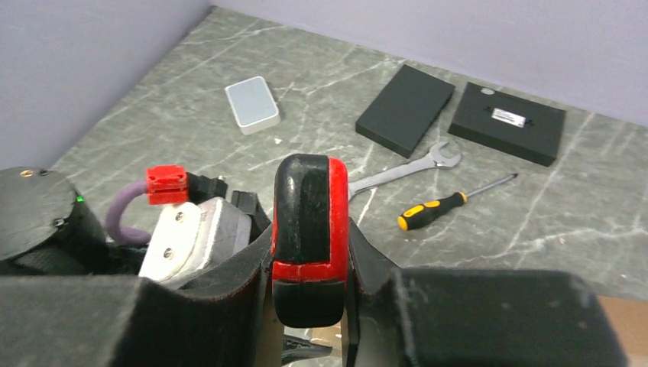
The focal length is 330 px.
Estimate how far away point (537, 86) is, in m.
0.562
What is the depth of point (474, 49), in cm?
56.0
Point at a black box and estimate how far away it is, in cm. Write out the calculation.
Pixel: (507, 122)
Opposite edges: (459, 106), (560, 140)
Apparent size = √((560 − 459)² + (140 − 106)²) = 107 px
Actual size ≈ 15.6 cm
Distance = focal length × actual size ÷ apparent size = 330 × 15.6 ÷ 107 = 48.1 cm
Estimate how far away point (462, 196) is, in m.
0.461
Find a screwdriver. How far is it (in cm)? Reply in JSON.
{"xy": [422, 214], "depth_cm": 44.2}
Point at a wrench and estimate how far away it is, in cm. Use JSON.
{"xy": [432, 160], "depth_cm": 50.8}
